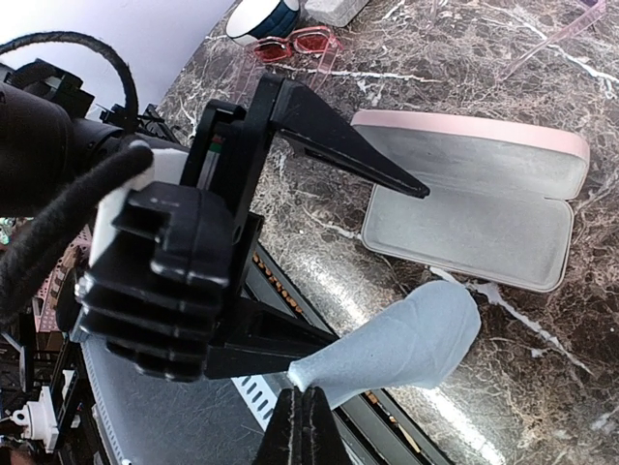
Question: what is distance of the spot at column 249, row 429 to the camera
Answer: 30.0 centimeters

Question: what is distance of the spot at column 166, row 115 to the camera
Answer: 58.9 centimeters

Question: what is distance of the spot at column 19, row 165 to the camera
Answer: 8.9 centimeters

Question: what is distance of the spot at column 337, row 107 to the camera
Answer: 34.1 centimeters

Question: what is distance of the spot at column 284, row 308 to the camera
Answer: 31.9 centimeters

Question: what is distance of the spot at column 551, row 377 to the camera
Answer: 17.0 centimeters

